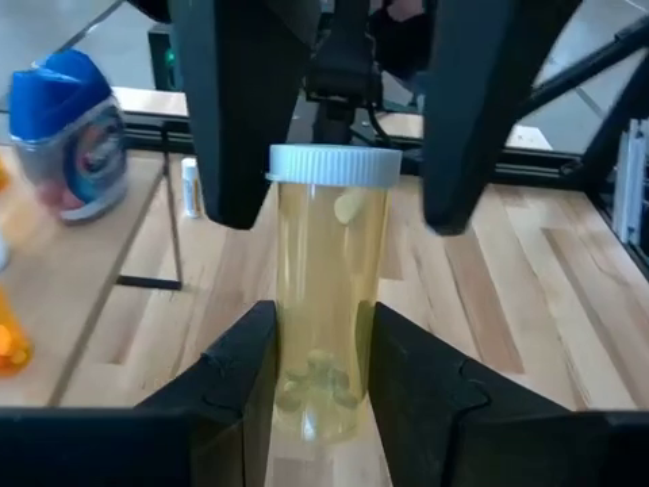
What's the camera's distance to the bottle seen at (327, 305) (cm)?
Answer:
Roughly 9.0 centimeters from the viewpoint.
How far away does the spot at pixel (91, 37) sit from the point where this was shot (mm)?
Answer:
It's roughly 3039 millimeters from the lens.
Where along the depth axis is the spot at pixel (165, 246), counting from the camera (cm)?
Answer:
Approximately 47.1 centimeters.
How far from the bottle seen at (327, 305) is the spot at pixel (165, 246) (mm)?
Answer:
420 millimeters
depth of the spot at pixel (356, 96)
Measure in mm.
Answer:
About 559 millimeters from the camera.
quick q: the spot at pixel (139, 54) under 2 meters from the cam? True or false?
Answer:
False.
